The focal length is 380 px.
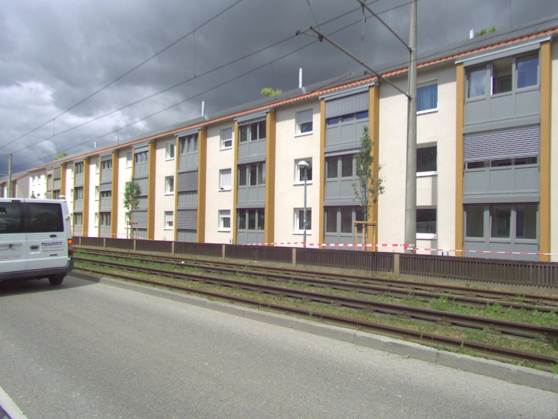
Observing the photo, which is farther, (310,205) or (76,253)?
(310,205)

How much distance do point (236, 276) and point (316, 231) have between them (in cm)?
854

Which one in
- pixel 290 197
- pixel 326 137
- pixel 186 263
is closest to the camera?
pixel 186 263

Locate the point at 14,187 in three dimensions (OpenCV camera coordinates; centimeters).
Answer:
(-4020, -325, 5964)

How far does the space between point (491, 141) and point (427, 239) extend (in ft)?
14.8

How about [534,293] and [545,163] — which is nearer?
[534,293]

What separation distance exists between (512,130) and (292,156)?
11.0 m

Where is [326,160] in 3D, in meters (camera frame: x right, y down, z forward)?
(2.39, -2.43, 19.31)

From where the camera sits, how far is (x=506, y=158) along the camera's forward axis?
13.7 metres

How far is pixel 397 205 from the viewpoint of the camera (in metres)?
17.0

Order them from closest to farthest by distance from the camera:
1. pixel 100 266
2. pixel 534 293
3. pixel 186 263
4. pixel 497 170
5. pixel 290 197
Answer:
pixel 534 293 < pixel 497 170 < pixel 100 266 < pixel 186 263 < pixel 290 197

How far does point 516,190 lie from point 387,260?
6.07m

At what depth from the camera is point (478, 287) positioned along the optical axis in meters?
9.40

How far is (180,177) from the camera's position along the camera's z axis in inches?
1121

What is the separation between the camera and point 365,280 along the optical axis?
10.8 m

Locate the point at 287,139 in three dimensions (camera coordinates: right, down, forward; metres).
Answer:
(0.51, -3.85, 21.71)

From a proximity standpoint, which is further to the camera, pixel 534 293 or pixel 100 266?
pixel 100 266

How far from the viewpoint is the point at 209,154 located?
26.6 metres

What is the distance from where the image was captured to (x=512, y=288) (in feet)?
29.9

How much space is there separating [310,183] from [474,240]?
907 cm

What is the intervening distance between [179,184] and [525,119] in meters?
22.1

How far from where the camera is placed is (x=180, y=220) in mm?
28437

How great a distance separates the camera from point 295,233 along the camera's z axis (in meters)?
21.3
